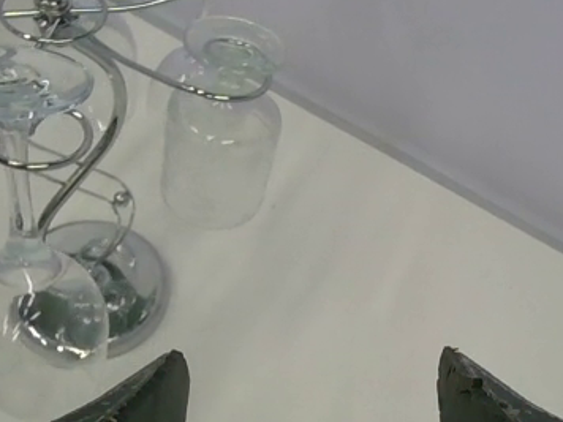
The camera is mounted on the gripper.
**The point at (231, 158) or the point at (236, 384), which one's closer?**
The point at (231, 158), it seems.

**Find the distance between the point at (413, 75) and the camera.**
That's 75.0 centimeters.

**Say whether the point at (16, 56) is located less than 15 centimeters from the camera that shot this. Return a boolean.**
false

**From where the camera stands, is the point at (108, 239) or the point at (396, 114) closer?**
It looks like the point at (108, 239) is nearer.

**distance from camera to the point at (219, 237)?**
68.0 centimeters, roughly.

